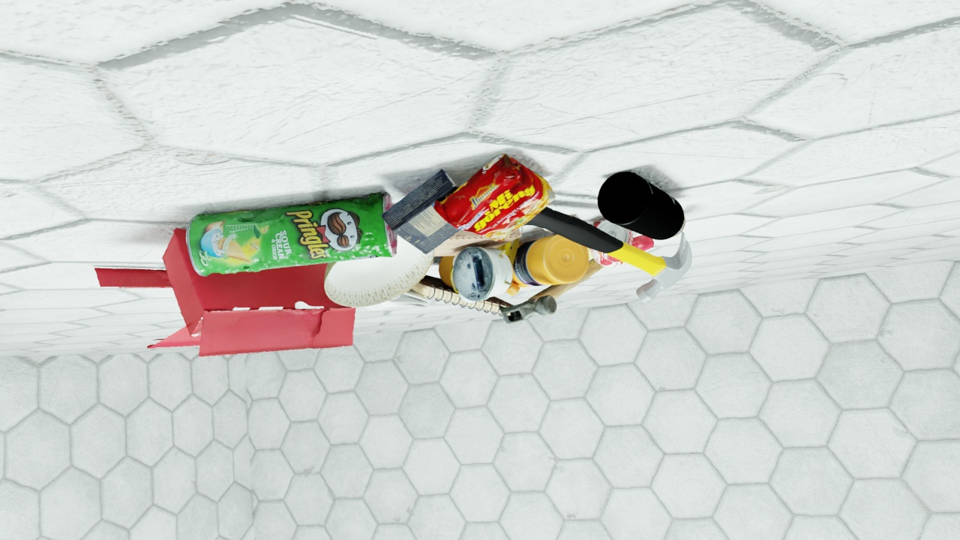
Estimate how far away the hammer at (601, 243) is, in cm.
96.7
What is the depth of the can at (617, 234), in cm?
106.2
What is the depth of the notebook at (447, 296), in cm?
123.9
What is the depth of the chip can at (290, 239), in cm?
76.9
